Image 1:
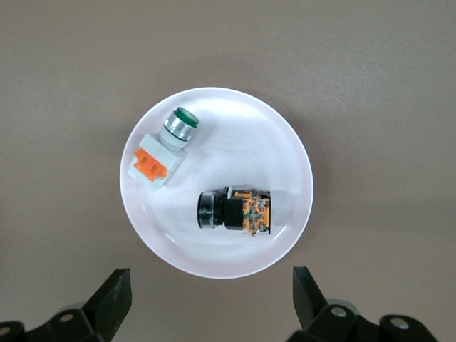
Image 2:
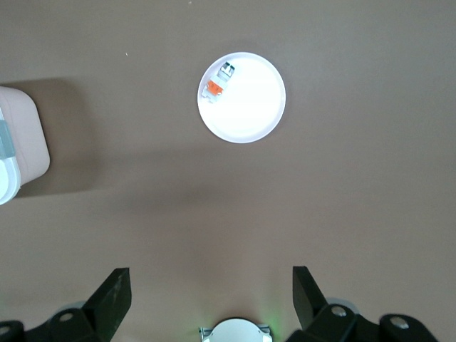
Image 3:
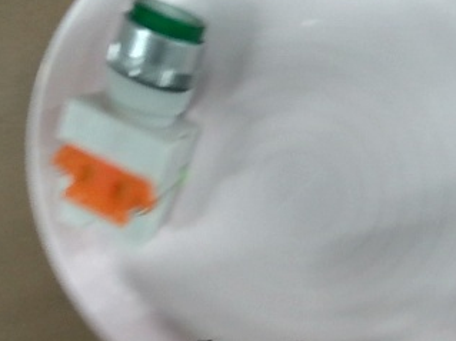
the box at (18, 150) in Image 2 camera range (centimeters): 51.1
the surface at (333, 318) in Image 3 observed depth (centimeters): 20.3
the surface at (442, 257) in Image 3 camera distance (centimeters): 18.3
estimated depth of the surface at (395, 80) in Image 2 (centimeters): 57.5
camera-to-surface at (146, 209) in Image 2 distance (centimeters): 65.7
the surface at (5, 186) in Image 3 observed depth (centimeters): 22.9
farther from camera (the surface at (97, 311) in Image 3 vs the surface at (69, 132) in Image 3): surface at (97, 311) in Image 3
